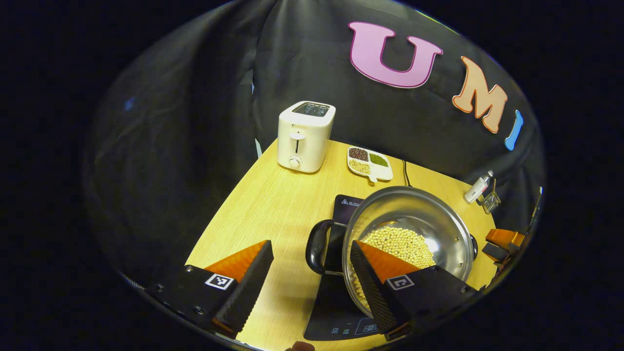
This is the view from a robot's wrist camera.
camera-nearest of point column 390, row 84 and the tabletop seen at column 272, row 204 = tabletop seen at column 272, row 204
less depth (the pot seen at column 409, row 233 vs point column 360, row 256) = point column 360, row 256
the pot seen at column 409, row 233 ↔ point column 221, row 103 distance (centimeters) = 66.2
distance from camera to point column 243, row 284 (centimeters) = 6.5
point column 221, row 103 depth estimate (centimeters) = 41.6
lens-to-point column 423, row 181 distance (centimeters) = 47.0
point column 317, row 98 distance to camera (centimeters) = 47.5
